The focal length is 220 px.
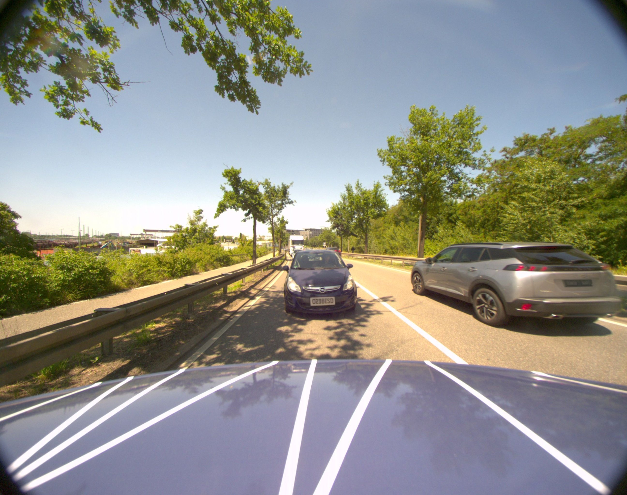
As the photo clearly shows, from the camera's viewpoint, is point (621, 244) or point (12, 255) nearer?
point (12, 255)

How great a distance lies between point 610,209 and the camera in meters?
13.8

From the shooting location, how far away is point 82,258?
666cm

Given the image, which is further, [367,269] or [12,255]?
[367,269]

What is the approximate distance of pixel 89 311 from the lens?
18.1 ft

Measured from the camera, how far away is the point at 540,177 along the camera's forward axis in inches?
539

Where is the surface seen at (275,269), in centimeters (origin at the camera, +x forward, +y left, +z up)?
(1539, 273, -136)

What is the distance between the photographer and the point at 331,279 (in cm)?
506

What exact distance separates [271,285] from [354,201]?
675 inches

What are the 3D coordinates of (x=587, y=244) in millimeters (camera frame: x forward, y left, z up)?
(12631, -15664, 302)

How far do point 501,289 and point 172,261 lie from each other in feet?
39.4

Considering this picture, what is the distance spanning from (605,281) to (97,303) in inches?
405

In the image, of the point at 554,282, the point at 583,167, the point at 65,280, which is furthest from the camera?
the point at 583,167

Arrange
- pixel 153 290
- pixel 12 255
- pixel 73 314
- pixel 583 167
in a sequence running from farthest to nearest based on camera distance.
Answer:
pixel 583 167, pixel 12 255, pixel 153 290, pixel 73 314

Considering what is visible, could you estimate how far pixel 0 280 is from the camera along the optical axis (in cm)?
453

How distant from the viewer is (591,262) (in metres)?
2.72

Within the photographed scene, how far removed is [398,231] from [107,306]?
118 ft

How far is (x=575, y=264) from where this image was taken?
9.49 feet

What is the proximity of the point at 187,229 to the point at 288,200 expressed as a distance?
38.9 feet

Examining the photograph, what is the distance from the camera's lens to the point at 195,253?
567 inches

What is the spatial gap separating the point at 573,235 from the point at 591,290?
1613 cm

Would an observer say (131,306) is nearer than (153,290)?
Yes

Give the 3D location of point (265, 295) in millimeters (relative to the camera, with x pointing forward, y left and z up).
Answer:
(7817, 1759, -1618)
